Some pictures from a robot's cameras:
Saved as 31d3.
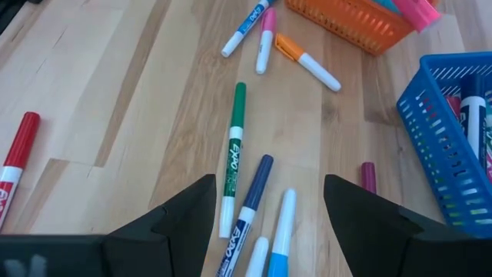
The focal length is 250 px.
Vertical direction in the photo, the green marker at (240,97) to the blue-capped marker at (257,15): up.
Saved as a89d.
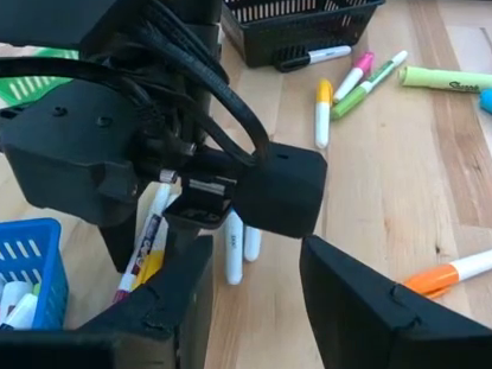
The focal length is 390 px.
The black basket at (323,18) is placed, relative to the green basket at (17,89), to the right in this shot.
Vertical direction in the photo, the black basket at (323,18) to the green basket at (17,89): down.
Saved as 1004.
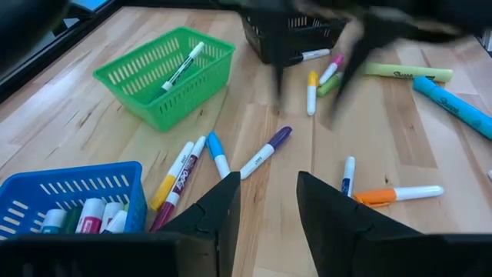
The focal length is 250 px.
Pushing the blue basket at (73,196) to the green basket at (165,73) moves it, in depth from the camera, farther
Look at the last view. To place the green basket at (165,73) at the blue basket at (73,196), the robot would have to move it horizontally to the left in the image.
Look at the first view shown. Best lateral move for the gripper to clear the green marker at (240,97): right.
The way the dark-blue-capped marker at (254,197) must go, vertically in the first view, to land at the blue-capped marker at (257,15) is up.
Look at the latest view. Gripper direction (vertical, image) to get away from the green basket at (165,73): down.
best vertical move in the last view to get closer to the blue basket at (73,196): down
